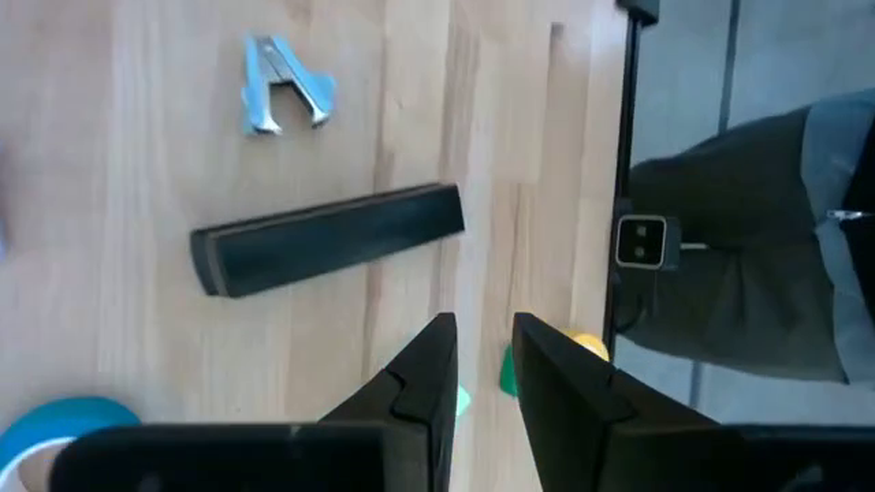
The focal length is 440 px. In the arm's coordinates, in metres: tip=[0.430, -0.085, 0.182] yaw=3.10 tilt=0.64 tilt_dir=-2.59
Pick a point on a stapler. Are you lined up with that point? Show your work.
Stapler: at (328, 239)
Going straight down, the gripper lands at: (298, 281)
Gap right in the picture ≈ 0.001 m
Gap up in the picture ≈ 0.024 m
Picture right, in the arm's axes = (cos(yaw), sin(yaw)) = (cos(3.10), sin(3.10)) = (-0.999, 0.042)
Picture up, in the arm's axes = (-sin(yaw), cos(yaw)) = (-0.042, -0.999)
Move = gap right × picture right + gap up × picture up = 0.001 × (-0.999, 0.042) + 0.024 × (-0.042, -0.999) = (-0.002, -0.024) m
Target = tip + move = (0.430, -0.085) + (-0.002, -0.024) = (0.428, -0.109) m
Length of the move = √((-0.002)² + (-0.024)²) = 0.024 m
Lined up (within 0.02 m)? 0.024 ≥ 0.02, so no
